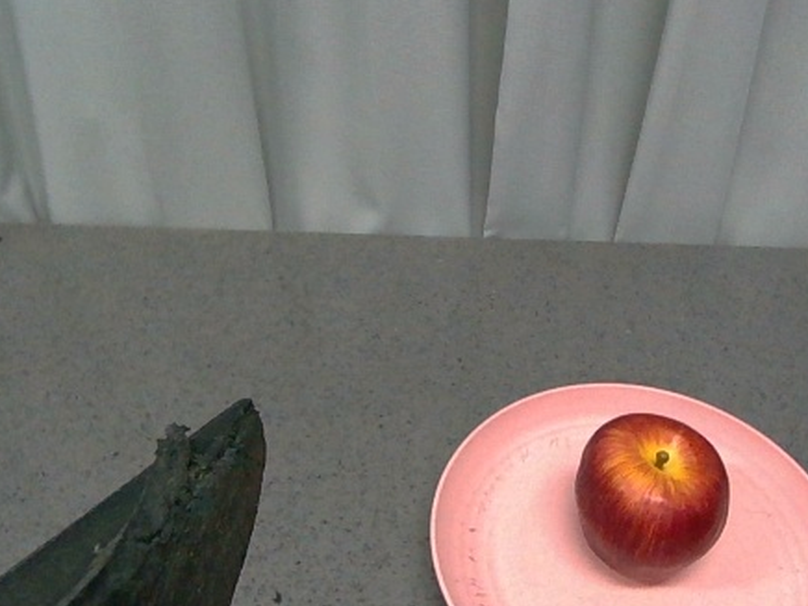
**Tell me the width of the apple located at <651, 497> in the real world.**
78 millimeters

